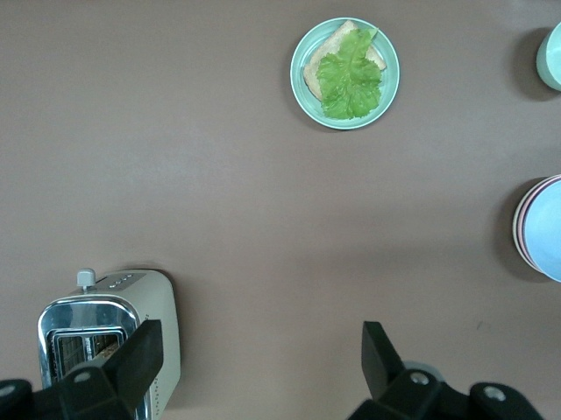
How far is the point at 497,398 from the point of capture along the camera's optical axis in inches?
3.70

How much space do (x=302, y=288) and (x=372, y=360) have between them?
1.766 ft

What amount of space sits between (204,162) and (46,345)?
38.1 cm

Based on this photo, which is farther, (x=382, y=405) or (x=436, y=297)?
(x=436, y=297)

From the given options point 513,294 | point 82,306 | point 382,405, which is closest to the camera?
point 382,405

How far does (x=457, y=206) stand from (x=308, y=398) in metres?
0.480

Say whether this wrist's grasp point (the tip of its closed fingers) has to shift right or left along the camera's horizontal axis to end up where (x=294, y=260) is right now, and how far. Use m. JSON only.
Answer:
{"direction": "right", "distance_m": 0.033}

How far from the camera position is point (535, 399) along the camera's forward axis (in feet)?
2.251

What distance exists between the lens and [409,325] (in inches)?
26.40

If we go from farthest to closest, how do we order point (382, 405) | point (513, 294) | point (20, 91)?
point (513, 294) > point (20, 91) > point (382, 405)

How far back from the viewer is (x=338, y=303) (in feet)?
2.179

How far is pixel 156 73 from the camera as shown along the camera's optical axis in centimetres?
62.9

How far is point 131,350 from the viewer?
0.410ft

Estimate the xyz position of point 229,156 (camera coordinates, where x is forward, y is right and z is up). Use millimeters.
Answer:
(642, -102, 109)

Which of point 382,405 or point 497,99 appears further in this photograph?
point 497,99

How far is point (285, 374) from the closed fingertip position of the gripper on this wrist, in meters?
0.572

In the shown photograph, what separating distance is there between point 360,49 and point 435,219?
346 mm

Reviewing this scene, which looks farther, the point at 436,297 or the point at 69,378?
the point at 436,297

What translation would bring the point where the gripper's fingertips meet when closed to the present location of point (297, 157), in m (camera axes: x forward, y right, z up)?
(0.480, 0.037, 0.168)

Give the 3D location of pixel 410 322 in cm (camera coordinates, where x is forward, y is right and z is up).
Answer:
(67.0, 25.2, -21.6)

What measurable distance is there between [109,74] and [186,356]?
560 millimetres

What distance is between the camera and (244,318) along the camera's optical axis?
0.665 metres

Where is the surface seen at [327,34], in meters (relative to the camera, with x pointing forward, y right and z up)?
(0.620, 0.081, 0.330)

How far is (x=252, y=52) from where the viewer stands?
630 mm

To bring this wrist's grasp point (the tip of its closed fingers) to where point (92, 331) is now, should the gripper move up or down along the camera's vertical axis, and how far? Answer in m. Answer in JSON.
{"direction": "down", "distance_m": 0.107}

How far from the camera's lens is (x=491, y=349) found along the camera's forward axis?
2.223 ft

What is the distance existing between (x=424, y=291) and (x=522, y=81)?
0.444m
